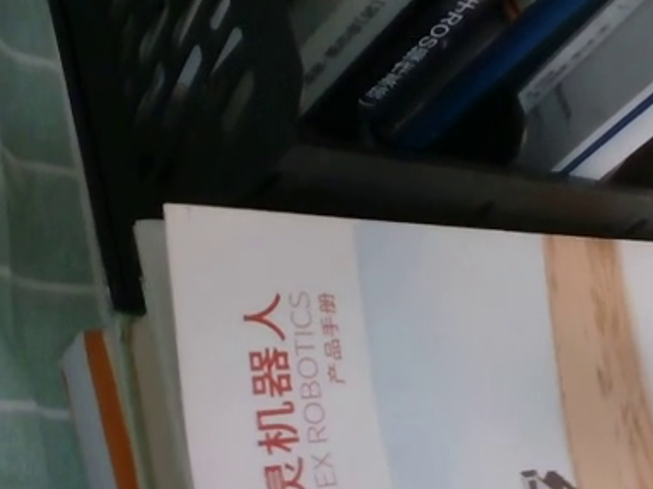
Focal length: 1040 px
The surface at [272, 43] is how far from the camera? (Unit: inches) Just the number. 10.4
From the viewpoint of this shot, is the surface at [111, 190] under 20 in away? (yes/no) Yes
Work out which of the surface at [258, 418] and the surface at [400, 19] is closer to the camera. surface at [258, 418]
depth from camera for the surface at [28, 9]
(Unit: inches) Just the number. 14.0
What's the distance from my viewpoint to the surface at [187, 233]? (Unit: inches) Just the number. 9.9
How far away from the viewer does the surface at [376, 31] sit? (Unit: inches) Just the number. 11.3
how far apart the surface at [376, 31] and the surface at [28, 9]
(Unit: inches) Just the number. 5.3
